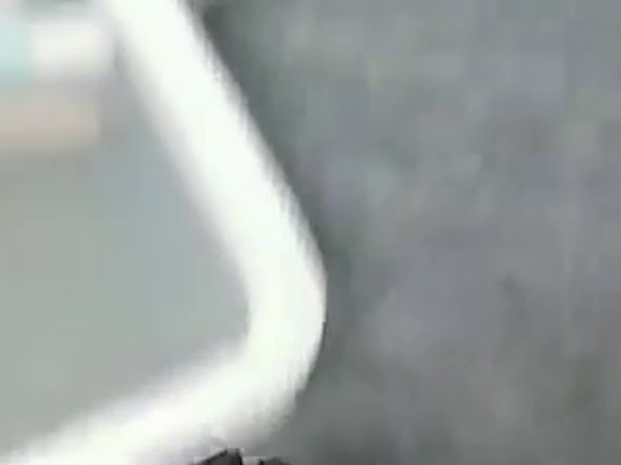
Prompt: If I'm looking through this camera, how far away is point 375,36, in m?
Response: 0.205 metres.

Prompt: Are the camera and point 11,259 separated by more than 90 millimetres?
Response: Yes.

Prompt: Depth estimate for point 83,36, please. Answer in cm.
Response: 20.1 centimetres.

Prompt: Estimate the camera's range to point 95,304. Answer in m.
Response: 0.174 metres.

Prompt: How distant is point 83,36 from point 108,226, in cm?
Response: 4.5 centimetres.

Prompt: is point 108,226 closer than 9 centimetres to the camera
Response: No.

